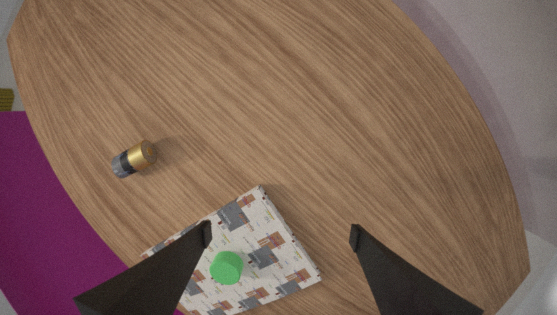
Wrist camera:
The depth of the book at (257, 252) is 261 millimetres.
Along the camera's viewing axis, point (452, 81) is 235 millimetres out.
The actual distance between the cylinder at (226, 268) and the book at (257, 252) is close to 44 millimetres.
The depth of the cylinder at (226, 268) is 239 millimetres.
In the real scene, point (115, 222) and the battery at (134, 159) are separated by 148 millimetres, point to point.
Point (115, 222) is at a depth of 287 millimetres.
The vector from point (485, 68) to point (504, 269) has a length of 455 millimetres.
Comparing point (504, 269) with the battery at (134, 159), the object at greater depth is point (504, 269).
